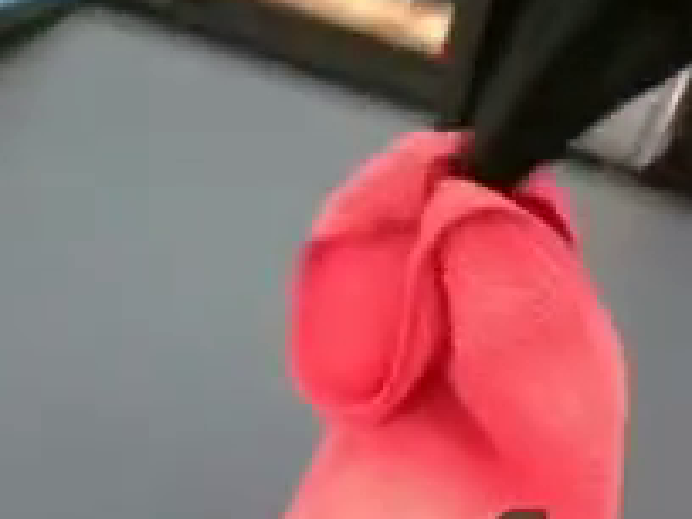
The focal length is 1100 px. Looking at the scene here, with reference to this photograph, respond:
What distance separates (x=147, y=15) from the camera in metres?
0.618

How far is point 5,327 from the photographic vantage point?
1.289 ft

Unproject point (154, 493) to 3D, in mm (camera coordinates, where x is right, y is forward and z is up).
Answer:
(-55, 337, -69)

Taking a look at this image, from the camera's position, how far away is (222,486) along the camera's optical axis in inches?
13.46

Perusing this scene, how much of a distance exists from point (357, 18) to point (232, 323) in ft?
0.971

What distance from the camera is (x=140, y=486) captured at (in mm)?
339

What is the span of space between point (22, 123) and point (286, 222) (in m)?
0.121

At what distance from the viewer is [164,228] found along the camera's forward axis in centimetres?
45.3

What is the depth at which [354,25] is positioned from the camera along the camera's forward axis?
645 mm

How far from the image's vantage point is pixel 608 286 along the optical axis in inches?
18.08

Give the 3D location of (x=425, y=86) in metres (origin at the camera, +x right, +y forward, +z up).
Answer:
(0.044, 0.596, 0.090)

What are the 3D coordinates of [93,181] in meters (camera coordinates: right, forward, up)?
(-0.097, 0.475, 0.029)

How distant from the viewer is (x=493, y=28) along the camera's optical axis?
0.273m

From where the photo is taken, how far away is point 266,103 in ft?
1.815
